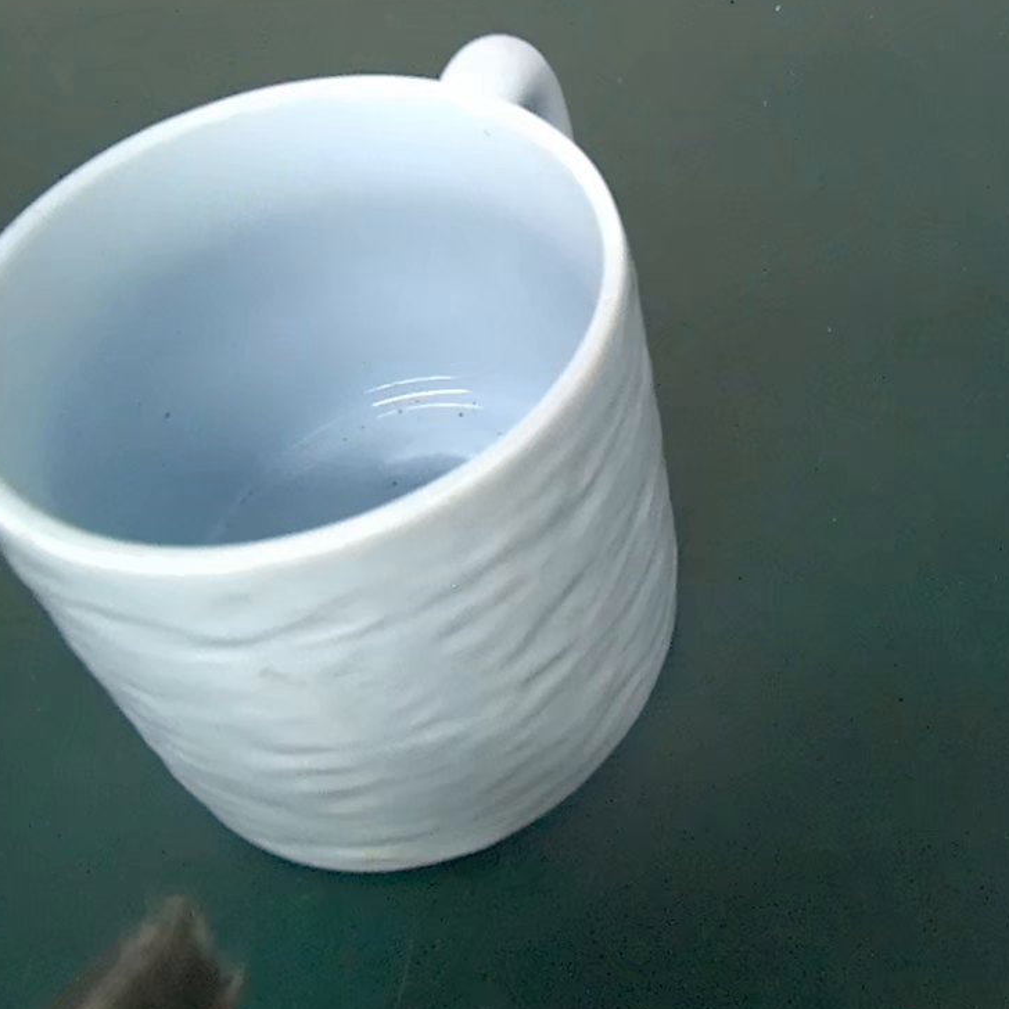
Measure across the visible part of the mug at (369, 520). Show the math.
Actual span ≈ 12.8 cm
Endpoints: (177, 117), (518, 831)
Apparent span = √((518 − 177)² + (831 − 117)²) = 791 px
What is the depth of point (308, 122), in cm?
16.3
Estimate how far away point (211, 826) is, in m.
0.17
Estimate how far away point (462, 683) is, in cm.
13.7
